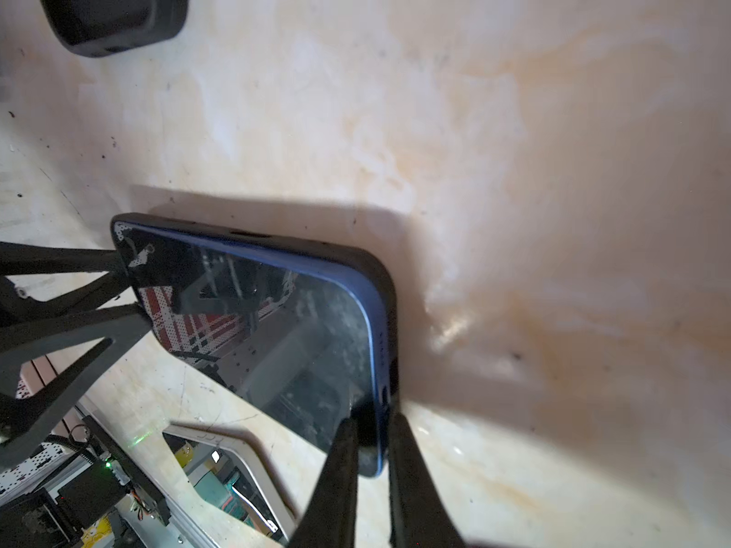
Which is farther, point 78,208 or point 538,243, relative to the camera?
point 78,208

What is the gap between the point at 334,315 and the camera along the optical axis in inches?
3.25

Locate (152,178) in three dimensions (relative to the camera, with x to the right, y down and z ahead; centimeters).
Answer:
(-9.2, -3.9, 13.4)

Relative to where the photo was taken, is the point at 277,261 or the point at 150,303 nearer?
the point at 277,261

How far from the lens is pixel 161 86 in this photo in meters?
0.107

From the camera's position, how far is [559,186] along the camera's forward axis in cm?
5.8

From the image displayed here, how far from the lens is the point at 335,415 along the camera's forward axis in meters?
0.099

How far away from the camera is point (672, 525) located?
7.2 centimetres

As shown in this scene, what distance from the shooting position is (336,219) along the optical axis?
0.089m

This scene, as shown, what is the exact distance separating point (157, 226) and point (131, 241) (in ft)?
0.082

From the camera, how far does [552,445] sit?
0.266 ft

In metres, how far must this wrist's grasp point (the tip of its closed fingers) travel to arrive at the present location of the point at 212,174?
0.100

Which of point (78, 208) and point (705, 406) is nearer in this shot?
point (705, 406)

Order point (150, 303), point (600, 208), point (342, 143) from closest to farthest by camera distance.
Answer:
1. point (600, 208)
2. point (342, 143)
3. point (150, 303)

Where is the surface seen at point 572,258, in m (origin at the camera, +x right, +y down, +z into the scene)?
(0.042, -0.003, 0.062)

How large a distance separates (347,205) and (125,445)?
1.755ft

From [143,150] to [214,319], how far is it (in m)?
0.073

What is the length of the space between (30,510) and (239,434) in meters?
0.396

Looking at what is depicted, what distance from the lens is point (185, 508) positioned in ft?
1.248

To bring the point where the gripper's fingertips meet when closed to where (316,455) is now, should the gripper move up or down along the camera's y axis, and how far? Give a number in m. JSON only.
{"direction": "down", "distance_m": 0.036}

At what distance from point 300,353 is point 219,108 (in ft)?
0.249

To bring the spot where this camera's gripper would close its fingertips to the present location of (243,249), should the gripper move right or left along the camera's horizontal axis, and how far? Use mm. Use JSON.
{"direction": "left", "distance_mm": 39}

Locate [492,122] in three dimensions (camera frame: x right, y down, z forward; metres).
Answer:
(0.025, -0.028, 0.059)

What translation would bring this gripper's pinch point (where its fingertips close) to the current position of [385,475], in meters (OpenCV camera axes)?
(0.007, 0.029, 0.033)

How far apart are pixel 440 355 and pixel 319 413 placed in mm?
46

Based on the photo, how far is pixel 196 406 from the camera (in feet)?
0.720

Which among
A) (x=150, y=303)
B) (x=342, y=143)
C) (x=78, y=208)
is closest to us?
(x=342, y=143)
